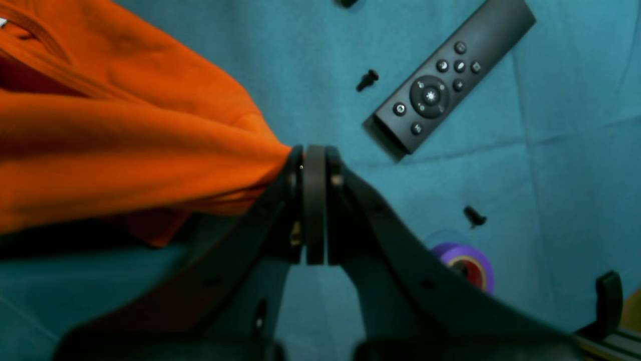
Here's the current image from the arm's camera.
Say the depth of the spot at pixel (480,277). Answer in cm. The spot at pixel (480,277) sits about 20.6 cm away.
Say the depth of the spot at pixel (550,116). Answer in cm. The spot at pixel (550,116) sits about 24.3 cm away.
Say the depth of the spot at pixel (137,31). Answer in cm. The spot at pixel (137,31) sits about 14.1 cm away.
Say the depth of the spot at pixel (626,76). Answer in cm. The spot at pixel (626,76) sits about 27.1 cm away.
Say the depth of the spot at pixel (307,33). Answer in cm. The spot at pixel (307,33) sits about 18.8 cm away.
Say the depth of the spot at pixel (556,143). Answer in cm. The spot at pixel (556,143) sits about 24.4 cm away.
